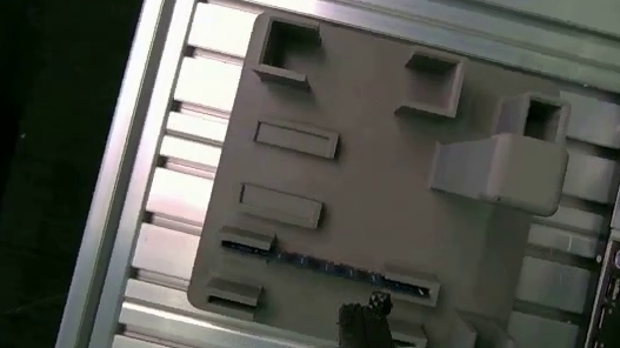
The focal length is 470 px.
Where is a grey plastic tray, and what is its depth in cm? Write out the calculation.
Location: (387, 164)
Edge pixels: (222, 155), (527, 229)
Apparent size = √((527 − 222)² + (229 − 155)²) = 314 px
Real size ≈ 21.5 cm
Depth = focal length × real size / apparent size = 470 × 21.5 / 314 = 32.2 cm
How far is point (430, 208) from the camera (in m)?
0.317
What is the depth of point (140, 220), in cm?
32.2
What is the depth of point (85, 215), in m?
1.069
